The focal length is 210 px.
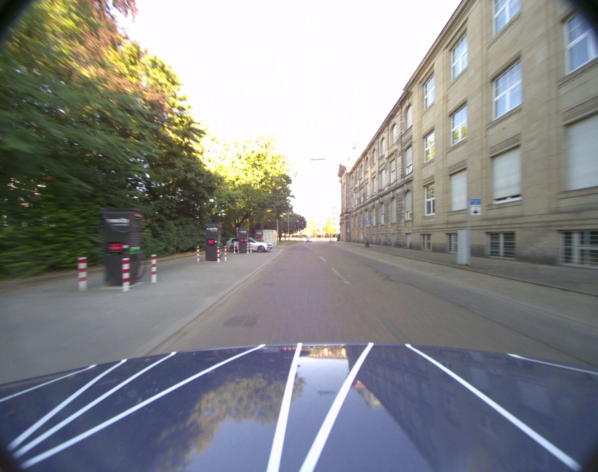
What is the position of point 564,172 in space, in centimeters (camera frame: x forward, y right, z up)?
(835, 1050, 260)

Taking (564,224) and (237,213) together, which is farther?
(237,213)

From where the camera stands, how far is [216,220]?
2182 cm

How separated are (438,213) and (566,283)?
32.6 feet

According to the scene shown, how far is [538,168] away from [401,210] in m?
13.3

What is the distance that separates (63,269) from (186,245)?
8253 millimetres

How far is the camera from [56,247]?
773 centimetres

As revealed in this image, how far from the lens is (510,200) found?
10.7 metres

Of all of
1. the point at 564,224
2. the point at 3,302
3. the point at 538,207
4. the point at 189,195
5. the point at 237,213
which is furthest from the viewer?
the point at 237,213

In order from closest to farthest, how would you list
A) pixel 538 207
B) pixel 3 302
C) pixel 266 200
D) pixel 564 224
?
1. pixel 3 302
2. pixel 564 224
3. pixel 538 207
4. pixel 266 200

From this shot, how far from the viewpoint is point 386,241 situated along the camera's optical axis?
26136mm

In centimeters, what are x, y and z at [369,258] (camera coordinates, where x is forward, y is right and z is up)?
(1605, 527, -153)

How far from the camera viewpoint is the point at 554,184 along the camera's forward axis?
8.56 meters

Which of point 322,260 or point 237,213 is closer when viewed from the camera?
point 322,260

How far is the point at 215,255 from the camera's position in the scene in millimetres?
12669

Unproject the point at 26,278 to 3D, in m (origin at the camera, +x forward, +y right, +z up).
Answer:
(6.82, -8.90, -1.29)

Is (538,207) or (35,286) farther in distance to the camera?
(538,207)

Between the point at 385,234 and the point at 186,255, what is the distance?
2241 cm

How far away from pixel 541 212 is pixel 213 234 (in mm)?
15915

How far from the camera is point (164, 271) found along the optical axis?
9864 millimetres

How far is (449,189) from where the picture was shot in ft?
48.9

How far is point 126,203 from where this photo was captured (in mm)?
10253

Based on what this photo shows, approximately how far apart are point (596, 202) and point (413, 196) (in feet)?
42.0
